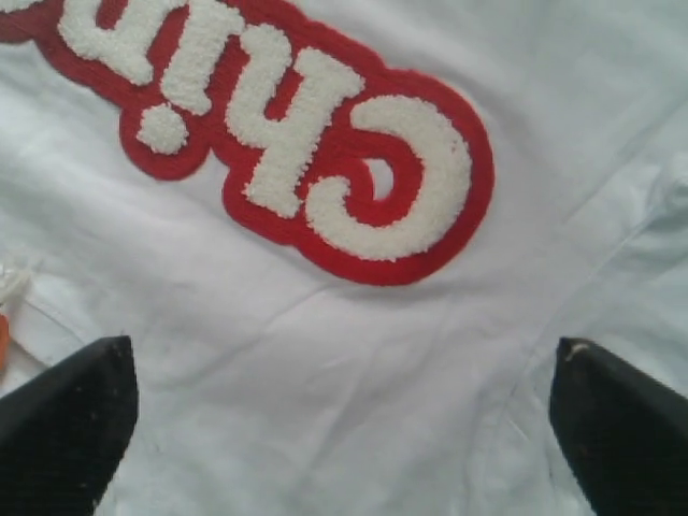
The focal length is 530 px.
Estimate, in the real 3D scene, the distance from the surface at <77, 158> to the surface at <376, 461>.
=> 17.8 centimetres
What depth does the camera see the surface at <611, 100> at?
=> 20.7 centimetres
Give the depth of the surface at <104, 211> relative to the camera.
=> 22.2 centimetres
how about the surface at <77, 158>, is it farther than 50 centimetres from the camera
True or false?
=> false
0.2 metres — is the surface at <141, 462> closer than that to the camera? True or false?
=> false
